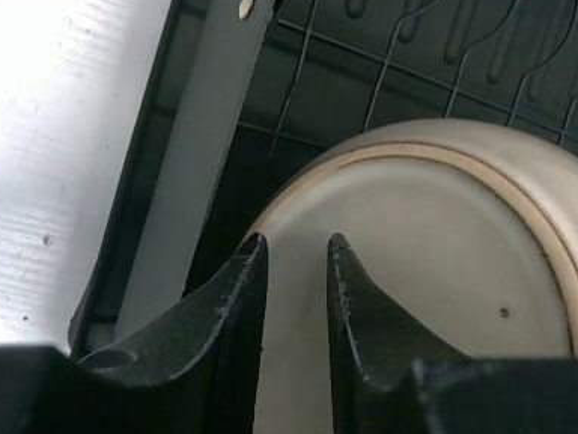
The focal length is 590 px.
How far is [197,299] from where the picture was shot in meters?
0.105

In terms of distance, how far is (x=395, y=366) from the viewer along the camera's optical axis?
0.075 m

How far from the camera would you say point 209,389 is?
0.284 feet

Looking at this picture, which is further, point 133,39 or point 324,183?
point 133,39

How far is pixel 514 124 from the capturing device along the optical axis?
0.296m

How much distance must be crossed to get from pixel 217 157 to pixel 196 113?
3.9cm

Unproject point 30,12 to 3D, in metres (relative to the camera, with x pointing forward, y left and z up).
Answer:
(0.213, 0.094, 0.074)

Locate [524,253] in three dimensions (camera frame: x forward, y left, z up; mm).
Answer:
(123, -50, -8)

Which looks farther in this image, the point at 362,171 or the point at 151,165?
the point at 151,165

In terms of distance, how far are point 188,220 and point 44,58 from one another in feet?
0.342

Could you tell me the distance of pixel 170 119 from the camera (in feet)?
0.687

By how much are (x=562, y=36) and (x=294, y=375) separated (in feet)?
0.784

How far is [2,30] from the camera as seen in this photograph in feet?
0.692

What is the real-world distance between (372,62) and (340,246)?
13.7 centimetres

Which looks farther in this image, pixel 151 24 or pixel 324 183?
pixel 151 24

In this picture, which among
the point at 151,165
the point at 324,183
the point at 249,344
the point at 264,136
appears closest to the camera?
the point at 249,344

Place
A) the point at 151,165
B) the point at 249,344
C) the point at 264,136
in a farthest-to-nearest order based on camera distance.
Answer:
the point at 264,136
the point at 151,165
the point at 249,344

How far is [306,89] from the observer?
0.240 metres

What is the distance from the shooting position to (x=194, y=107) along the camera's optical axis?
0.606 feet

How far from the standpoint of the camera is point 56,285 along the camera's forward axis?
0.791ft

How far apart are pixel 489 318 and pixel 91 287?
147 mm

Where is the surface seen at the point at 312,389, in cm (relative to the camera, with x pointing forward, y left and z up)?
(14.9, -0.6, -4.3)

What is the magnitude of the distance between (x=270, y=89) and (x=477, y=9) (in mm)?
113
